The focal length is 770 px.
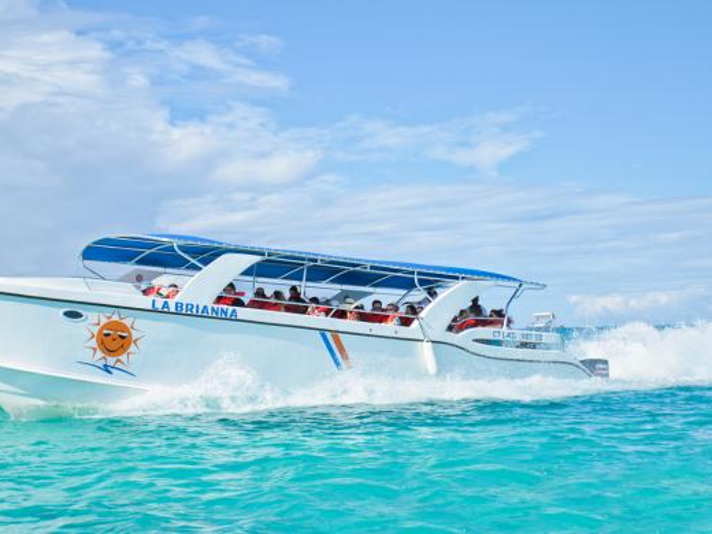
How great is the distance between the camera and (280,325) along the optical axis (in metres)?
14.1

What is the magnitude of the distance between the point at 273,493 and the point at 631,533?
372 cm

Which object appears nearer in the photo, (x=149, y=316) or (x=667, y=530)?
(x=667, y=530)

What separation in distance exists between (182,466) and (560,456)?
499 centimetres

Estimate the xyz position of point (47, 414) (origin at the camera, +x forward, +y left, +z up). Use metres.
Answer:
(13.30, 5.41, -2.58)

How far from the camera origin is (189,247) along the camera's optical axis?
14.9m

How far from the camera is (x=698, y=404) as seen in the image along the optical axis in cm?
1600

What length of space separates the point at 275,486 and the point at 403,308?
8845 mm

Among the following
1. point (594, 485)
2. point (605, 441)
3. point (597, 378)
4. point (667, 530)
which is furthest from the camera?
point (597, 378)

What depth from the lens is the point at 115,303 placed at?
12826mm

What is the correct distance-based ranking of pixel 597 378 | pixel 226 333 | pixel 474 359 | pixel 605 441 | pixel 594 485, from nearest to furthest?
1. pixel 594 485
2. pixel 605 441
3. pixel 226 333
4. pixel 474 359
5. pixel 597 378

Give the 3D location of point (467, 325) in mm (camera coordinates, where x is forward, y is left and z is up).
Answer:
(17611, -2544, -1332)

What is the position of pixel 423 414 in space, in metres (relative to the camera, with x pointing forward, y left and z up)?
(13.94, -1.22, -2.67)

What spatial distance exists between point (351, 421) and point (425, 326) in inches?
140

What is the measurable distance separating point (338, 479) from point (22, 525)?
3448mm

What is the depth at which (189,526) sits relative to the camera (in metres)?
7.30

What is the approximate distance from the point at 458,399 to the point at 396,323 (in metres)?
2.02

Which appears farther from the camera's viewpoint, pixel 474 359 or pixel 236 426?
pixel 474 359

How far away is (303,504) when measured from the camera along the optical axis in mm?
8042

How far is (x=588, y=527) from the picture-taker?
23.7 ft

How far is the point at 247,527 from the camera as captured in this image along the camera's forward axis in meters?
7.28

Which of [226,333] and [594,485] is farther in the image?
[226,333]

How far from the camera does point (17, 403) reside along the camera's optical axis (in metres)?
13.1
